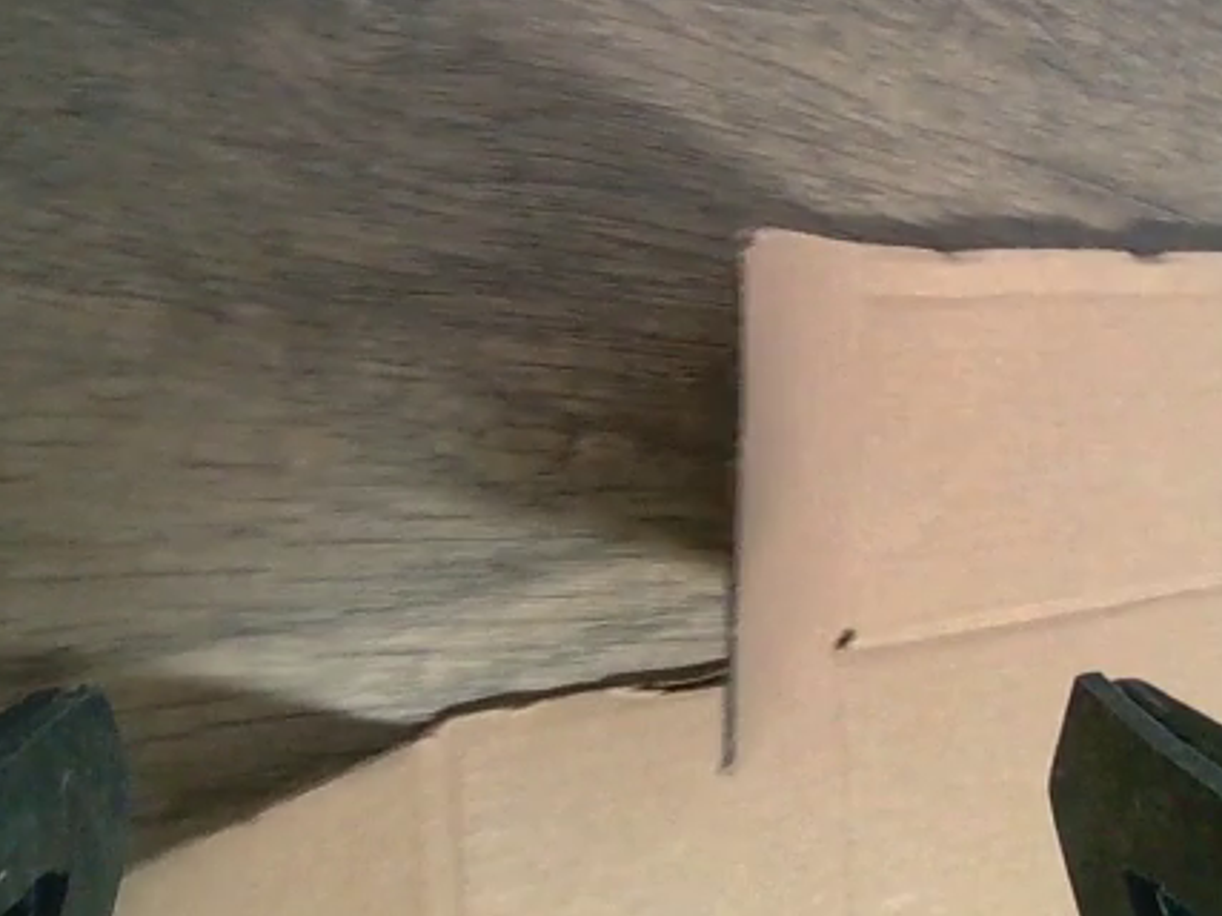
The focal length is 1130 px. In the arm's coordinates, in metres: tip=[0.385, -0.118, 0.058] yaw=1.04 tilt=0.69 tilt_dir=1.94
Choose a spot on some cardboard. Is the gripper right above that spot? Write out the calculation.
Cardboard: at (1040, 468)
Going straight down, the gripper lands at: (413, 657)
Gap right in the image: about 0.109 m
Gap up in the image: about 0.021 m
Image right, in the arm's axes = (cos(yaw), sin(yaw)) = (cos(1.04), sin(1.04)) = (0.506, 0.862)
Image up, in the arm's axes = (-sin(yaw), cos(yaw)) = (-0.862, 0.506)
Move = gap right * image right + gap up * image up = 0.109 * (0.506, 0.862) + 0.021 * (-0.862, 0.506) = (0.037, 0.105) m
Goal = tip + move = (0.385, -0.118) + (0.037, 0.105) = (0.422, -0.013) m
Length of the move = sqrt(0.037^2 + 0.105^2) = 0.111 m
Lined up (within 0.02 m)? 0.111 >= 0.02, so no
